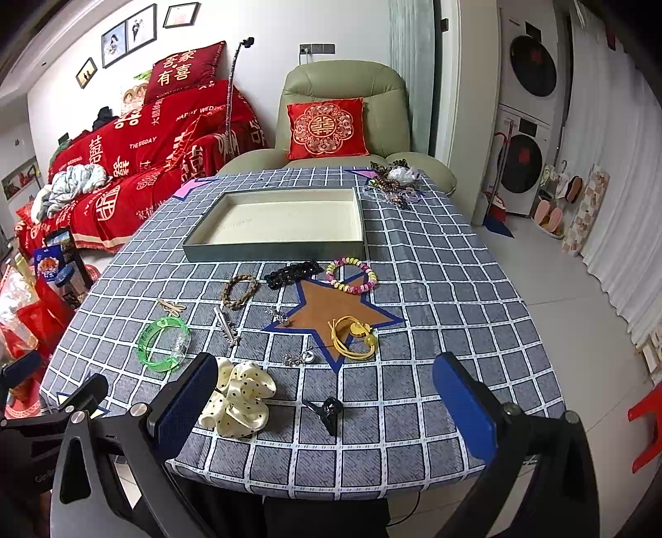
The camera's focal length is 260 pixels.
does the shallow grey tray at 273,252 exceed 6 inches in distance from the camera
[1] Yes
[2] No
1
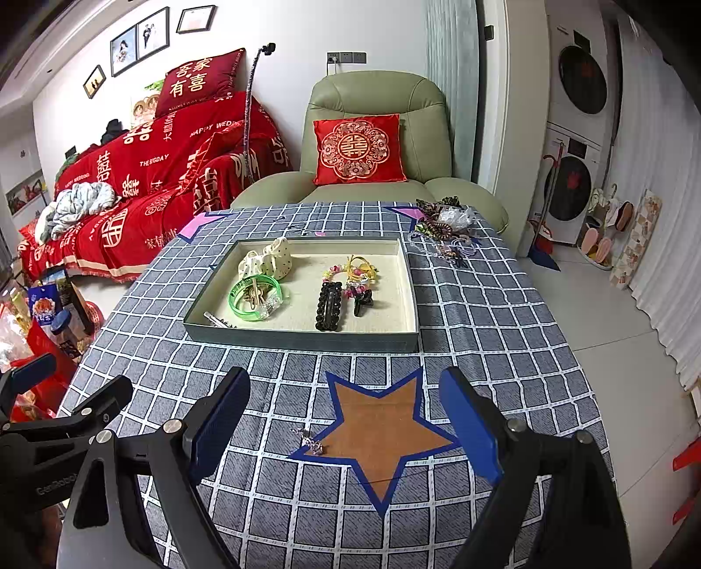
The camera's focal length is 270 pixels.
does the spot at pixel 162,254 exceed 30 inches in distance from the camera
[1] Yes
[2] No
2
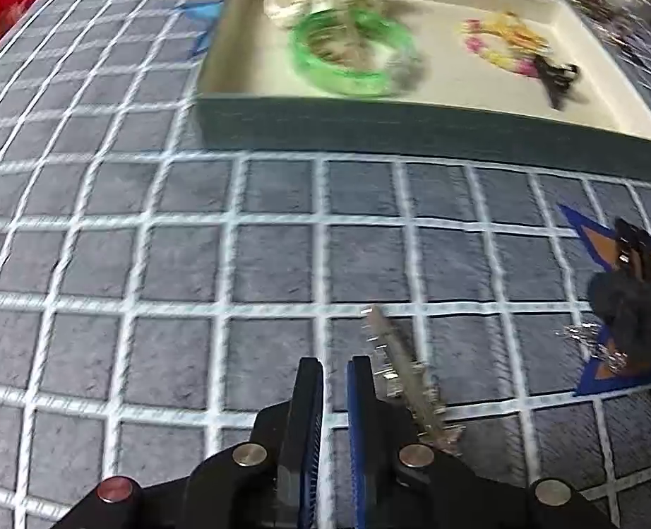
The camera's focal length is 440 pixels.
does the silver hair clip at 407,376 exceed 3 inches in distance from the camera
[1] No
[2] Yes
2
